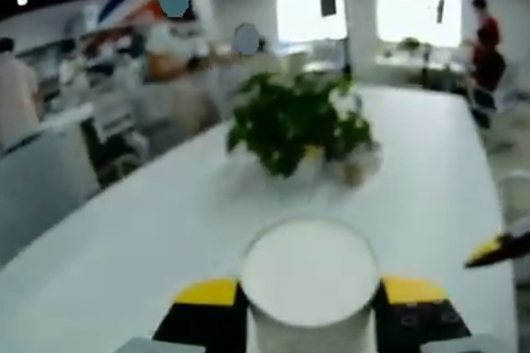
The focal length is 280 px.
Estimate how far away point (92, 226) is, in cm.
64.2
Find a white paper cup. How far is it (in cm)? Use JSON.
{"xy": [310, 276], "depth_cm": 9.2}
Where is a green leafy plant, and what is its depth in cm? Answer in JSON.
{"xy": [283, 120], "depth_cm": 63.8}
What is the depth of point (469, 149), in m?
0.943
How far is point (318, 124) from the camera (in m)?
0.680
